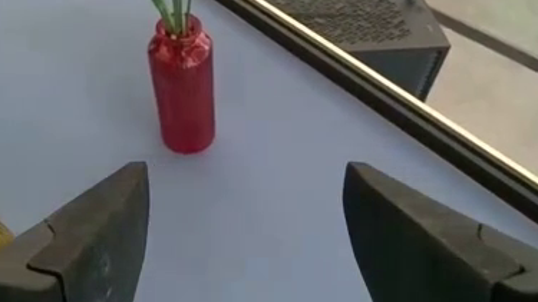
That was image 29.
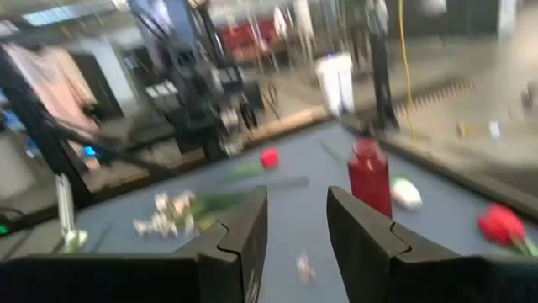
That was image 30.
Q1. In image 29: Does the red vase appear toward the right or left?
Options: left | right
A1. left

